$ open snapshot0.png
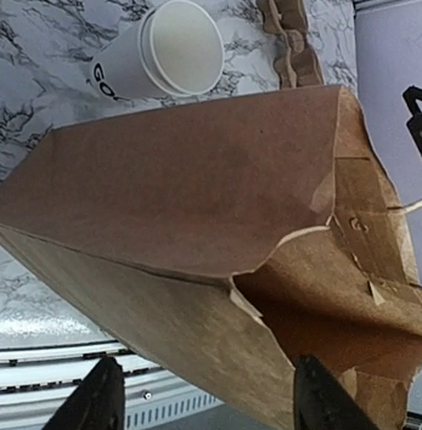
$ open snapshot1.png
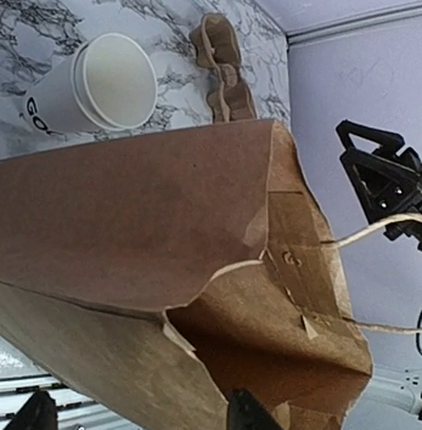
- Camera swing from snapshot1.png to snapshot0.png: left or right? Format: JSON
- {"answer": "left"}
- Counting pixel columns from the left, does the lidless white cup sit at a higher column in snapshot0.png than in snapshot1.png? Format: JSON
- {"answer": "yes"}
